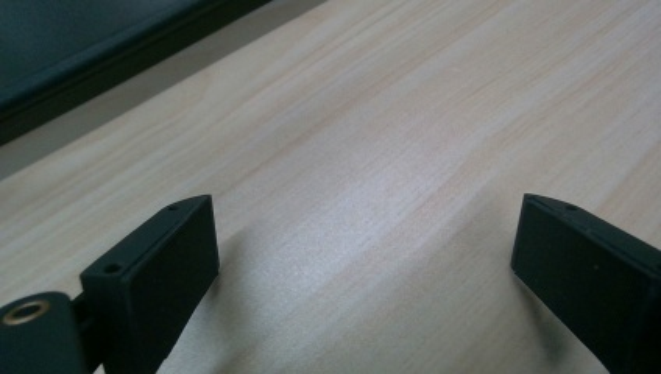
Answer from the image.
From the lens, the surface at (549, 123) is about 5.3 inches away.
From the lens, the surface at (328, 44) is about 6.0 inches away.
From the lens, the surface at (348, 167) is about 5.1 inches away.
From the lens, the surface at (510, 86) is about 5.7 inches away.
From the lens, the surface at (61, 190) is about 5.1 inches away.
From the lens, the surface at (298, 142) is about 5.3 inches away.
